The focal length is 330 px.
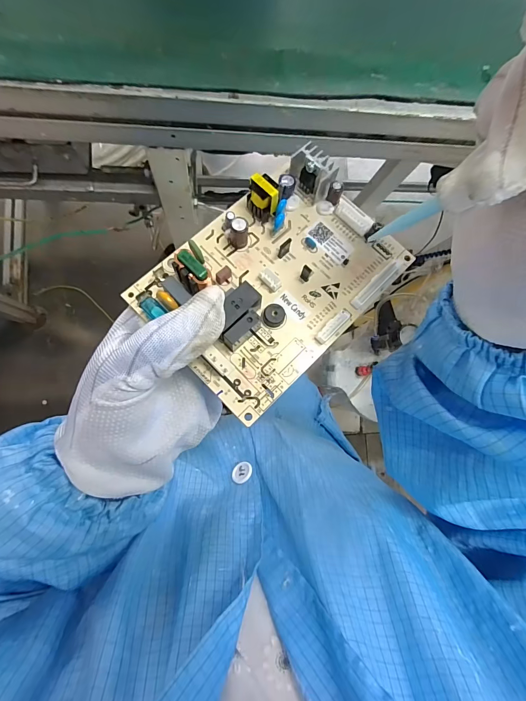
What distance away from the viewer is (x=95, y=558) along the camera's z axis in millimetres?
199

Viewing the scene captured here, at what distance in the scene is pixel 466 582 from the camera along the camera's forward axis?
199 mm

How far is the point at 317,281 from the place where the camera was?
0.19 m

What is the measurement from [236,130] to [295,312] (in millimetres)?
232

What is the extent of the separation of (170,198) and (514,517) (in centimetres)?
43.7

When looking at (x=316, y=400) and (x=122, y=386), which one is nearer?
(x=122, y=386)

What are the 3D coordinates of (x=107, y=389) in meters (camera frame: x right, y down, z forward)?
(-0.070, 0.018, 0.150)

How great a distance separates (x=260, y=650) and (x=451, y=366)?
186 millimetres

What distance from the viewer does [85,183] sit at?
1.327 ft

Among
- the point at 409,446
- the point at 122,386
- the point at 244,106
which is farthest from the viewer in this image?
the point at 244,106

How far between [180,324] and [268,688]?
0.630 ft

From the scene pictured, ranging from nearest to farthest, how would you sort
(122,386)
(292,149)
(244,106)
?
(122,386) → (244,106) → (292,149)

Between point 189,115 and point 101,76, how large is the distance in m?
0.07

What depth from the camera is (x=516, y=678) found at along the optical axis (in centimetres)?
16.0

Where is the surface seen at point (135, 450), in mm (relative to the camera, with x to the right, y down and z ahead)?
(-64, 51, 168)

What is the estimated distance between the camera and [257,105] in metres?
0.29

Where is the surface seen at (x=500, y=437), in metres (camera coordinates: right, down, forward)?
(0.105, 0.038, 0.147)

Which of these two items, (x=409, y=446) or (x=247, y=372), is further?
(x=409, y=446)

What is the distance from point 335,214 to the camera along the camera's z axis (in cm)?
20.3

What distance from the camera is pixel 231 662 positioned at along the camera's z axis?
16.9 cm

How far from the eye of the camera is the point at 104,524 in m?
0.19

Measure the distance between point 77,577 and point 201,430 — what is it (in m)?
0.11
